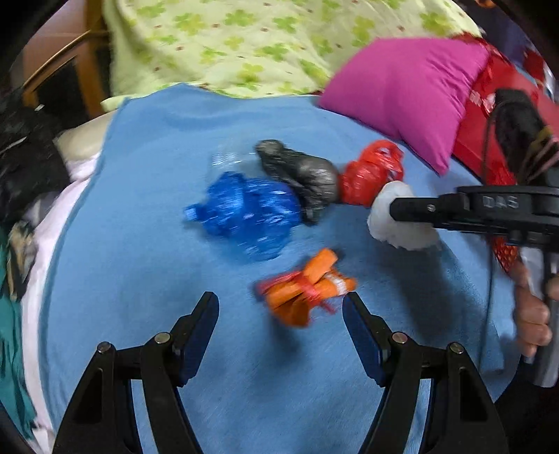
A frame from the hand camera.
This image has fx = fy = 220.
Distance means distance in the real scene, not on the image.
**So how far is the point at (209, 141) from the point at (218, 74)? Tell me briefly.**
It's about 444 millimetres.

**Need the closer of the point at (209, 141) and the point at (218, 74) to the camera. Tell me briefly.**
The point at (209, 141).

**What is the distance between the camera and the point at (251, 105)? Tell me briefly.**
476 millimetres.

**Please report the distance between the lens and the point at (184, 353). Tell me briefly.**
I'd say 67 millimetres.

